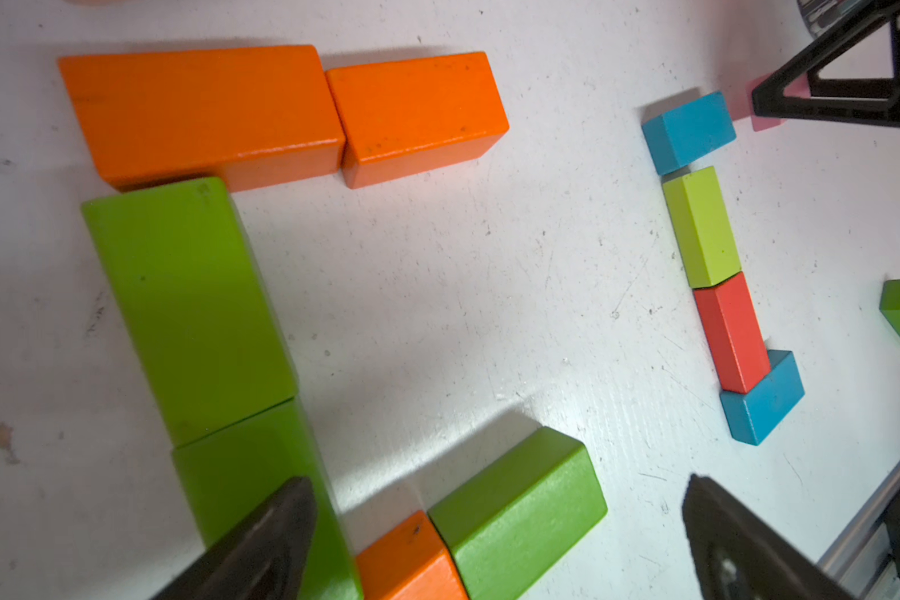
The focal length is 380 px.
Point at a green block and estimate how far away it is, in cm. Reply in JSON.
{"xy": [518, 515], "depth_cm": 13.2}
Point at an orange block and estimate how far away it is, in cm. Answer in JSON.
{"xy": [232, 115], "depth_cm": 10.4}
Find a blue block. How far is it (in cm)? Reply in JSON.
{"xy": [689, 132], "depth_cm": 20.9}
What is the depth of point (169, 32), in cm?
12.1
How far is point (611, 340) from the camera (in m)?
0.192
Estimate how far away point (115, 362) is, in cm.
11.0
